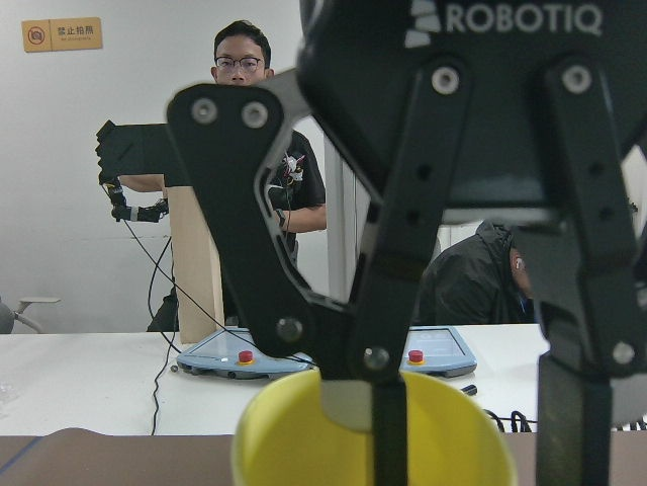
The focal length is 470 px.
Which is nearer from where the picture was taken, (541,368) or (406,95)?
(406,95)

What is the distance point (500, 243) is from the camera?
1450mm

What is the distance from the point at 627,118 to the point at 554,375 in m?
0.072

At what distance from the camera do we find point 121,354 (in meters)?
1.133

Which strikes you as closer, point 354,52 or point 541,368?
point 354,52

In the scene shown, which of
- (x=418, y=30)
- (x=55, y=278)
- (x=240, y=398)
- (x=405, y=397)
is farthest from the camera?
(x=55, y=278)

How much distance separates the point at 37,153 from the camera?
2.423 metres

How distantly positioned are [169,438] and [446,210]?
559 millimetres

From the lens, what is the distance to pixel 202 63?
231.4cm

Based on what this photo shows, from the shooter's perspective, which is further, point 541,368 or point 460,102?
point 541,368

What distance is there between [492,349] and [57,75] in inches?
94.15

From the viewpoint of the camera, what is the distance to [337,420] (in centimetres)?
12.9

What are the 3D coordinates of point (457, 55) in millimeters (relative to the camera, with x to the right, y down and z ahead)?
(30, -43, 105)

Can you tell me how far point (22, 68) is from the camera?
7.656 ft

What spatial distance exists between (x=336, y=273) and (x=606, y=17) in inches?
16.50

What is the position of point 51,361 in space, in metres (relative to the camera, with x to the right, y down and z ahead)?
(-0.644, 0.274, 1.107)

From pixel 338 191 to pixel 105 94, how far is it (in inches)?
89.35

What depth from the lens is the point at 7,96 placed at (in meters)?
2.367

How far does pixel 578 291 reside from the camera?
4.58 inches

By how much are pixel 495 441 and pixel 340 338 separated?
0.345 ft

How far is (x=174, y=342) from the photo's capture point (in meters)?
1.200

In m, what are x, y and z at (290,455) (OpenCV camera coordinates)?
(-0.016, 0.098, 0.221)

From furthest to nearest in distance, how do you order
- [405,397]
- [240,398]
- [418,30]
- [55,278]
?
[55,278], [240,398], [405,397], [418,30]
